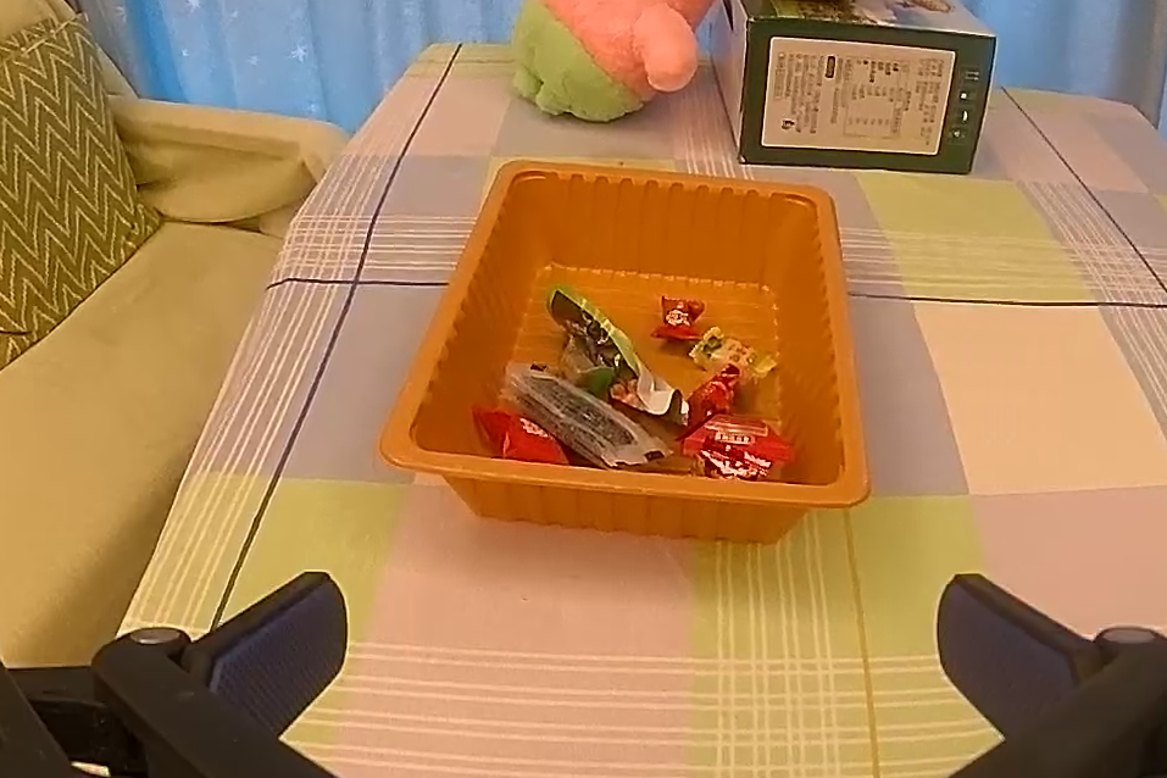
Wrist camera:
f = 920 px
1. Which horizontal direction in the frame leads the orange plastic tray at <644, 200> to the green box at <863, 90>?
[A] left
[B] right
B
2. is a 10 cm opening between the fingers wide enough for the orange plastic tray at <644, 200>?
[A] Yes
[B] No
B
